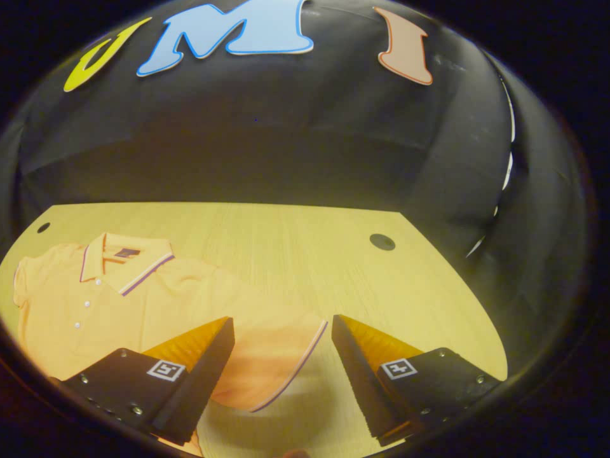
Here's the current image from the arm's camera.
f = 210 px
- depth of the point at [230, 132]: 31.3 cm
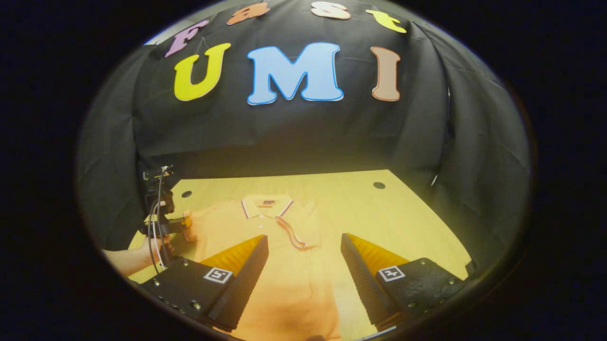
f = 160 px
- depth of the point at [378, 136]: 59.1 cm
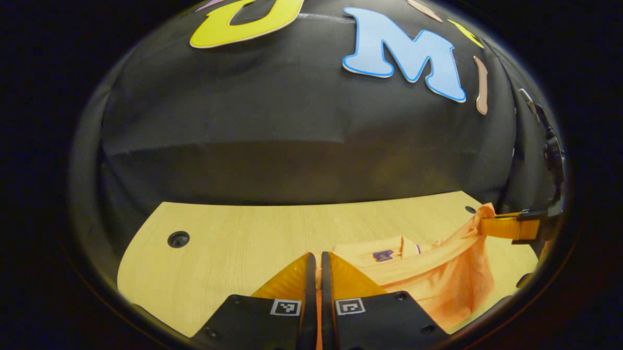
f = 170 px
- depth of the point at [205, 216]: 33.5 cm
